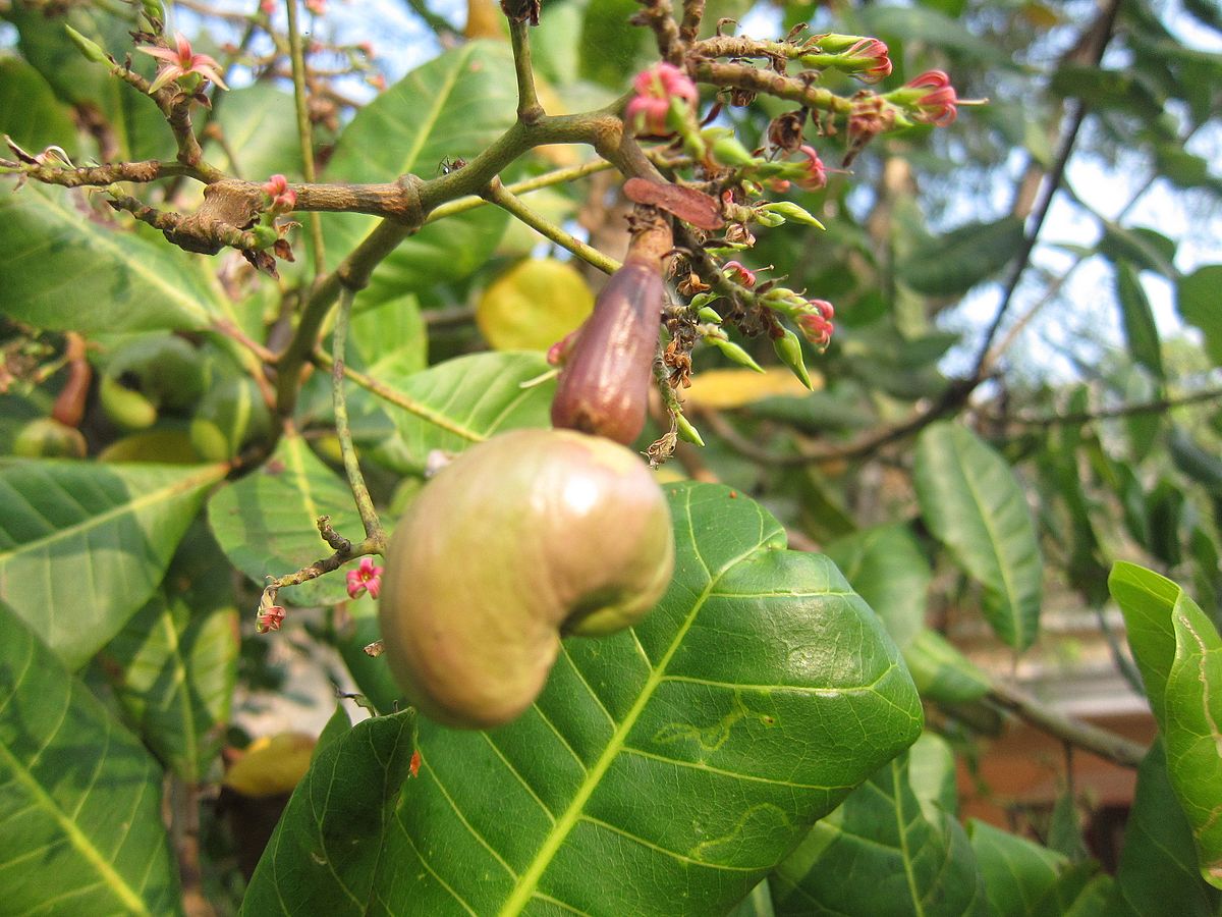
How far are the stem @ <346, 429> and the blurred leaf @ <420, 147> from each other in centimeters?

Looks like 8.7 cm.

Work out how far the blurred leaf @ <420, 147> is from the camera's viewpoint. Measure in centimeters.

It's 25.4 cm away.

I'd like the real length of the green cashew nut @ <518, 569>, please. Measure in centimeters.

around 3.6 cm

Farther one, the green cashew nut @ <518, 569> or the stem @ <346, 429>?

The stem, I'd say.

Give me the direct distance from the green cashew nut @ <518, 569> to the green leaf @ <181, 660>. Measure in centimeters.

I get 13.9 cm.

